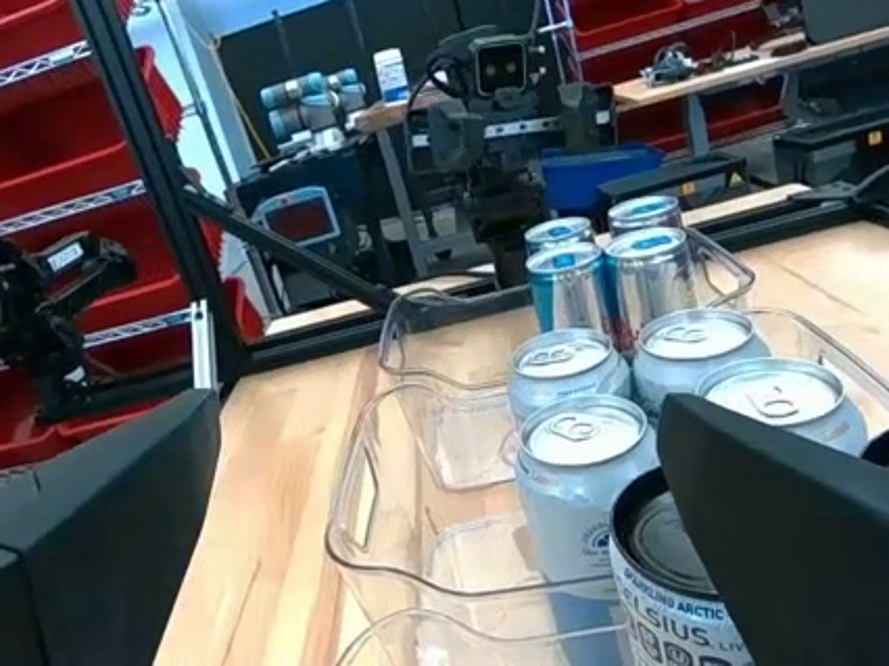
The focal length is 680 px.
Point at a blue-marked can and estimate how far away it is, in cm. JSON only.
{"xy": [566, 299], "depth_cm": 46.0}
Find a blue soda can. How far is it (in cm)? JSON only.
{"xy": [566, 230], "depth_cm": 52.4}
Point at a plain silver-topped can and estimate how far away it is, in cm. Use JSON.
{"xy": [779, 391], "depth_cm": 28.1}
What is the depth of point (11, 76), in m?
1.56
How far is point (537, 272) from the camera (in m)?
0.46
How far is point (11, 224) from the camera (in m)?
1.73
